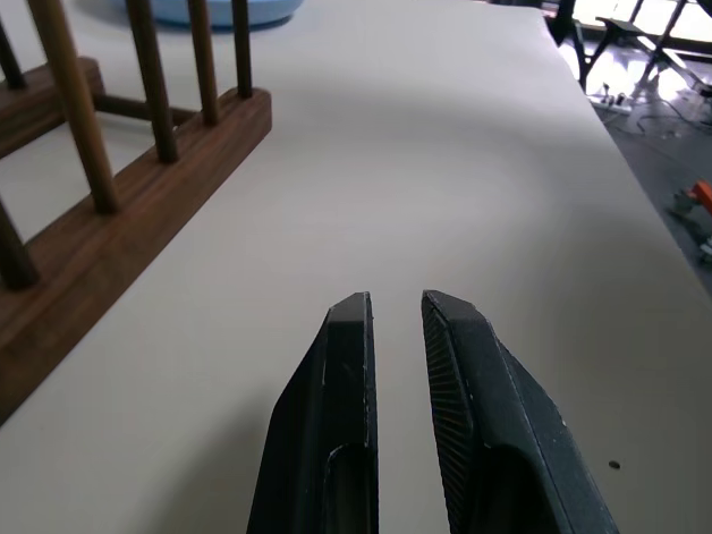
Can you tell how far pixel column 67, row 264 is from the camera? 5.7 inches
distance camera pixel column 248, row 130 9.5 inches
Camera-to-pixel column 485, row 418 range? 2.4 inches
Assess if pixel column 335, row 400 is at a larger distance from the camera than pixel column 619, row 188. True or false? false
Tell me how far into the scene pixel column 330, row 415 sits, measured from the camera. 2.5 inches
Estimate the distance from the camera to pixel column 53, row 406. 5.3 inches
Please give distance of pixel column 485, row 418 from pixel column 335, row 400. 0.8 inches
